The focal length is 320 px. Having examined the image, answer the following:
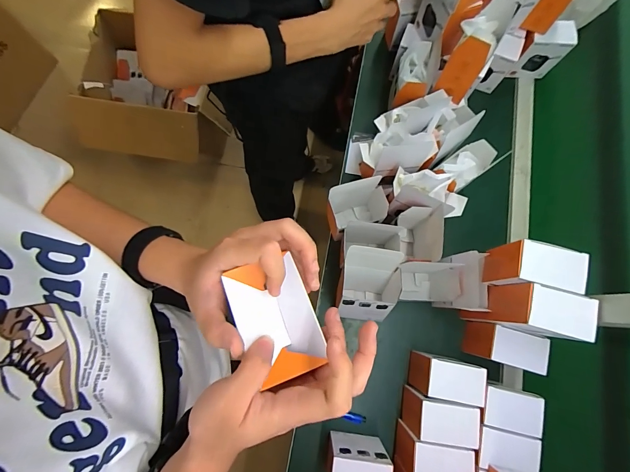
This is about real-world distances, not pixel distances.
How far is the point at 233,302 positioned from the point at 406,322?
1.840ft

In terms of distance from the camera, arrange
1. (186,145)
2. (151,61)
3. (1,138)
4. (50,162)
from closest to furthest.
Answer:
(1,138)
(50,162)
(151,61)
(186,145)

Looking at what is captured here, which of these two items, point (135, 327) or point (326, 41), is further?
point (326, 41)

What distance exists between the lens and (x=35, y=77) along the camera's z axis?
60.23 inches

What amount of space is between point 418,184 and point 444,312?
30.4 cm

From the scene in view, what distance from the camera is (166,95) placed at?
140.9 centimetres

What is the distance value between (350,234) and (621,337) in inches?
30.87

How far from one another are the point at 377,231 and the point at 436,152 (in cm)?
19.7

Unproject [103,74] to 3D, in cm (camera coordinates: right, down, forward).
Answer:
(-90.7, -69.5, 135.2)

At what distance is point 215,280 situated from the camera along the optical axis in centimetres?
27.0

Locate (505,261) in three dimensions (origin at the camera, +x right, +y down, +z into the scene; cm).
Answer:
(31.3, 4.3, 51.6)

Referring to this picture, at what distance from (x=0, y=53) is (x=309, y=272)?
1878mm

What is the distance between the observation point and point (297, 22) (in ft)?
1.373

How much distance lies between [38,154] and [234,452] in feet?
1.140

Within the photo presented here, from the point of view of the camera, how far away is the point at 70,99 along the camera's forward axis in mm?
1165

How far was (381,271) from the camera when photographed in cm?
59.6

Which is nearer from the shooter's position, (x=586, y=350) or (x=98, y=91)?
(x=586, y=350)

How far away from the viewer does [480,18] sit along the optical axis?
22.22 inches

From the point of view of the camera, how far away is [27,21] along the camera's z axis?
1.789 metres

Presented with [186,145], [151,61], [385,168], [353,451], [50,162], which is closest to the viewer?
[50,162]

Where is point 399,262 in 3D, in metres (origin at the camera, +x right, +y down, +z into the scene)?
(0.149, 0.047, 0.553)

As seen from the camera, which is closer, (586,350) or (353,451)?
(353,451)

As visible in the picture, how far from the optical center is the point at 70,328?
0.258 meters
